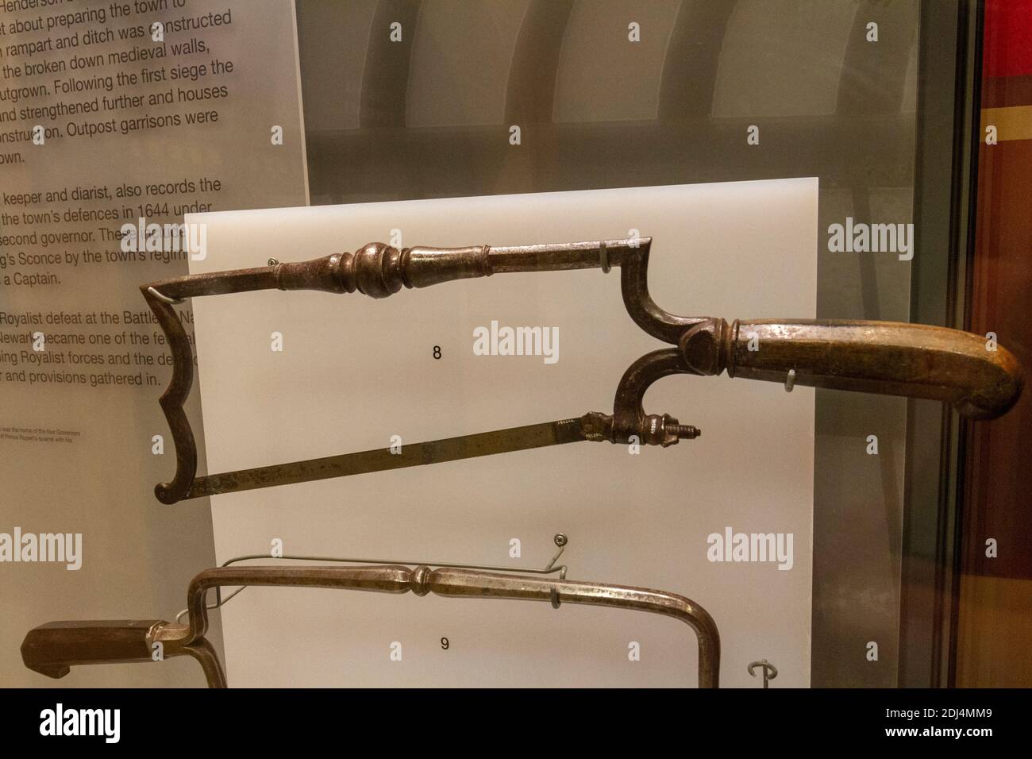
### Quick question, how long is the dark wooden handle at column 863, row 360?
(A) 0.084 m (B) 0.159 m (C) 0.044 m (D) 0.303 m
(B)

### How much jaw opening does the dark wooden handle at column 863, row 360 require?
(A) 0.032 m (B) 0.070 m
(A)

### Whats the length of the second bow saw at column 691, row 349
(A) 0.435 m (B) 0.904 m (C) 0.209 m (D) 1.877 m
(A)

### Along the viewing direction, how far away is the dark wooden handle at column 863, row 360?
(A) 0.729 m (B) 0.449 m
(B)

### Give me the range from the camera to the second bow saw at column 691, row 349.
(A) 0.472 m (B) 0.958 m
(A)

